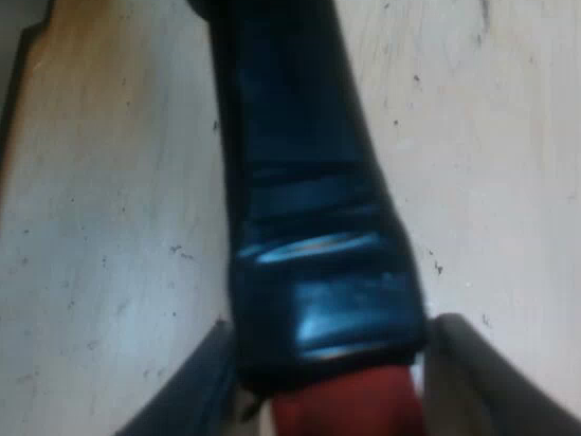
Let me know the depth of the pale wooden worktop seen at 103,214.
a) 15.5 centimeters b) 25.3 centimeters
Answer:
b) 25.3 centimeters
Is the spot at 135,222 or is the spot at 500,428 the farther one from the camera?
a) the spot at 500,428 b) the spot at 135,222
Answer:
b) the spot at 135,222
How far away from the viewer does the spot at 15,38 sit?
a) 24.3 centimeters b) 16.6 centimeters
Answer:
a) 24.3 centimeters
